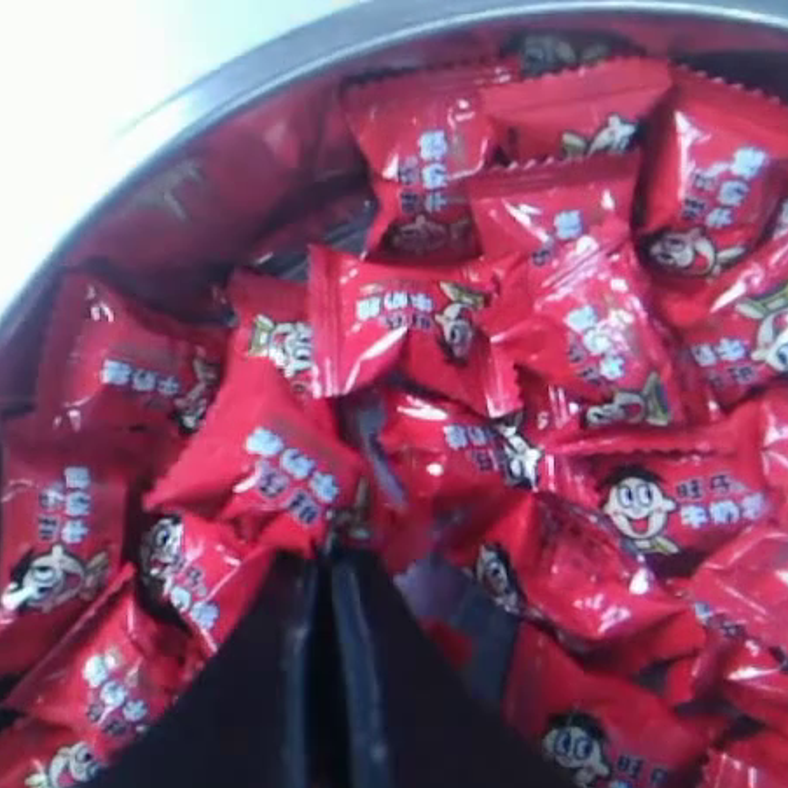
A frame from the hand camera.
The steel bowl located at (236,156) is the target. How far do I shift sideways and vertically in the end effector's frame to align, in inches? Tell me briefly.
Shift 0.6 inches left and 2.2 inches up.
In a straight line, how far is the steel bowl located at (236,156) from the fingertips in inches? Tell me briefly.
That's about 3.1 inches.
